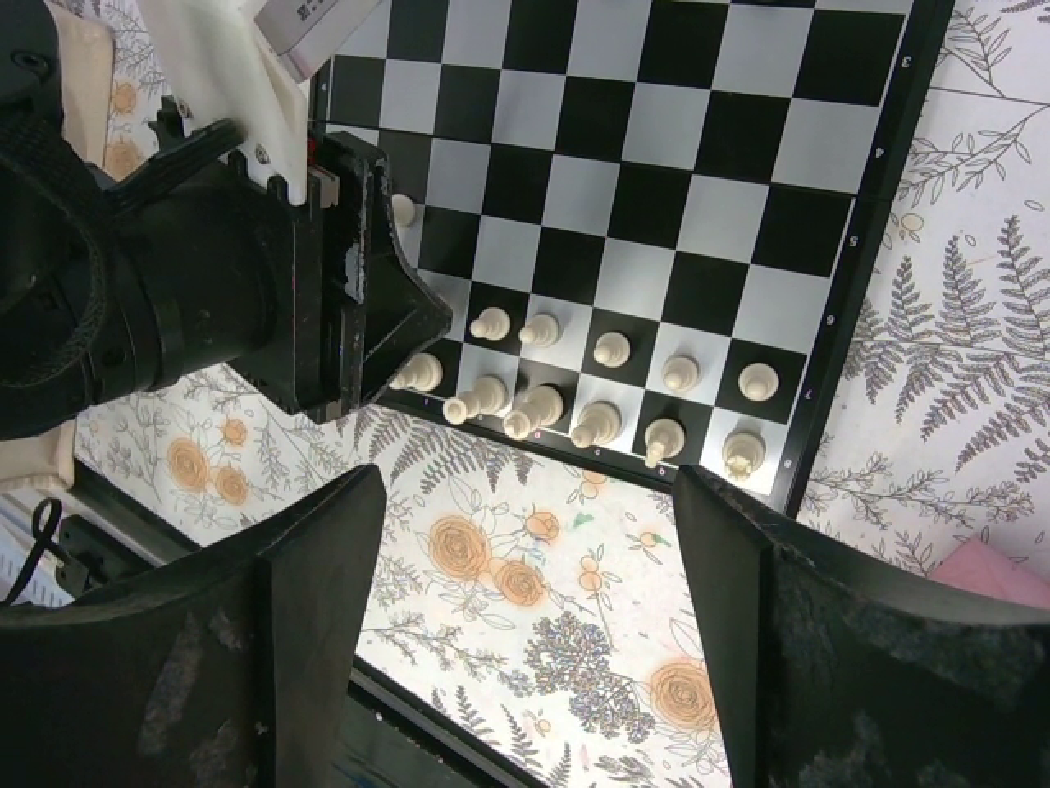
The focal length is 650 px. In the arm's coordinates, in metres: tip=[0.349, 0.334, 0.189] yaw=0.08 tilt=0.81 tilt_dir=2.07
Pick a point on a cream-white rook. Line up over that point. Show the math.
Cream-white rook: pixel (542, 406)
Going straight down, the gripper lands at: (666, 394)
Offset right in the picture ≈ -0.057 m
Offset up in the picture ≈ -0.007 m
Picture right, in the arm's axes = (cos(yaw), sin(yaw)) = (cos(0.08), sin(0.08)) = (0.997, 0.080)
Picture up, in the arm's axes = (-sin(yaw), cos(yaw)) = (-0.080, 0.997)
Move = offset right × picture right + offset up × picture up = -0.057 × (0.997, 0.080) + (-0.007) × (-0.080, 0.997) = (-0.056, -0.012) m
New position = tip + move = (0.349, 0.334) + (-0.056, -0.012) = (0.293, 0.322) m
Length of the move = √((-0.056)² + (-0.012)²) = 0.057 m
Lined up already (within 0.02 m)? 0.057 ≥ 0.02, so no
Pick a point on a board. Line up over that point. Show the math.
Board: pixel (668, 173)
Going straight down, the gripper lands at: (666, 394)
Offset right in the picture ≈ 0.001 m
Offset up in the picture ≈ 0.095 m
Picture right, in the arm's axes = (cos(yaw), sin(yaw)) = (cos(0.08), sin(0.08)) = (0.997, 0.080)
Picture up, in the arm's axes = (-sin(yaw), cos(yaw)) = (-0.080, 0.997)
Move = offset right × picture right + offset up × picture up = 0.001 × (0.997, 0.080) + 0.095 × (-0.080, 0.997) = (-0.007, 0.095) m
New position = tip + move = (0.349, 0.334) + (-0.007, 0.095) = (0.342, 0.429) m
Length of the move = √((-0.007)² + 0.095²) = 0.095 m
Lined up already (within 0.02 m)? 0.095 ≥ 0.02, so no
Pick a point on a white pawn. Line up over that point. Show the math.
White pawn: pixel (486, 398)
Going straight down, the gripper lands at: (666, 394)
Offset right in the picture ≈ -0.086 m
Offset up in the picture ≈ -0.004 m
Picture right, in the arm's axes = (cos(yaw), sin(yaw)) = (cos(0.08), sin(0.08)) = (0.997, 0.080)
Picture up, in the arm's axes = (-sin(yaw), cos(yaw)) = (-0.080, 0.997)
Move = offset right × picture right + offset up × picture up = -0.086 × (0.997, 0.080) + (-0.004) × (-0.080, 0.997) = (-0.085, -0.011) m
New position = tip + move = (0.349, 0.334) + (-0.085, -0.011) = (0.264, 0.323) m
Length of the move = √((-0.085)² + (-0.011)²) = 0.086 m
Lined up already (within 0.02 m)? 0.086 ≥ 0.02, so no
